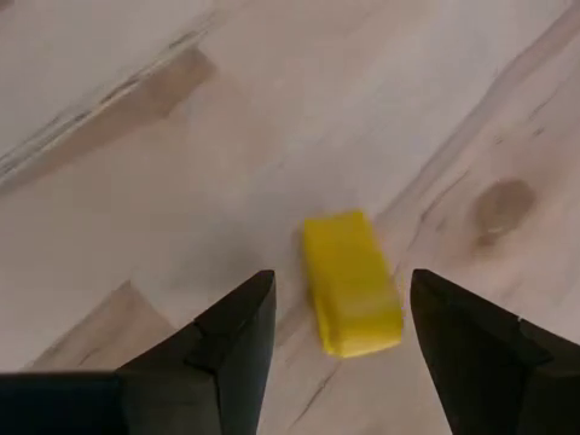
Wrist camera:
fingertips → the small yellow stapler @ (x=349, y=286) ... 0.4 centimeters.
